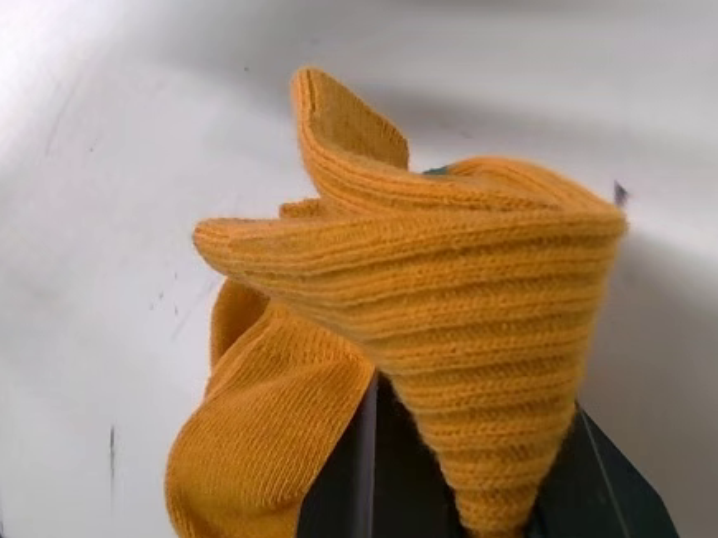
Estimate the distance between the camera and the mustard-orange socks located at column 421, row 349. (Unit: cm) About 5.9 cm
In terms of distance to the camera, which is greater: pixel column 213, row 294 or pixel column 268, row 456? Pixel column 213, row 294
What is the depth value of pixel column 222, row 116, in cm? About 23.1 cm
